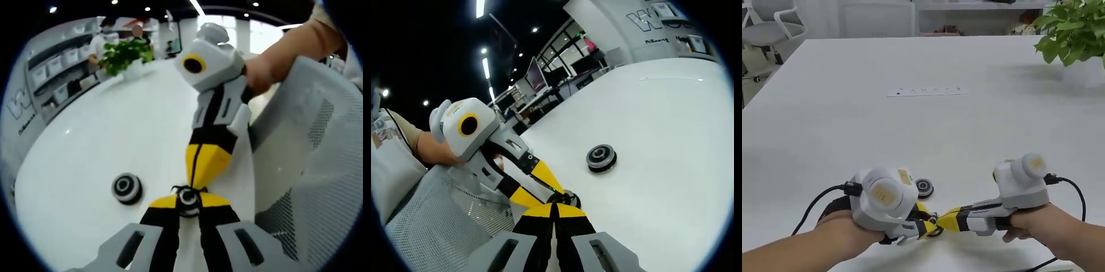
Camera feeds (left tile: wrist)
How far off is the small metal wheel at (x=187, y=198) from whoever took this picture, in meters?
0.123 meters
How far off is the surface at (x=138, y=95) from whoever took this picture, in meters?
0.412 meters
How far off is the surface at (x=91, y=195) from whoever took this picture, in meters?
0.138 meters
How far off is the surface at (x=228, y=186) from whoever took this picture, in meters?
0.145 meters
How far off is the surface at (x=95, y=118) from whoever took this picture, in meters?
0.328 meters
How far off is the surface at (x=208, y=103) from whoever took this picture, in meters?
0.150 meters
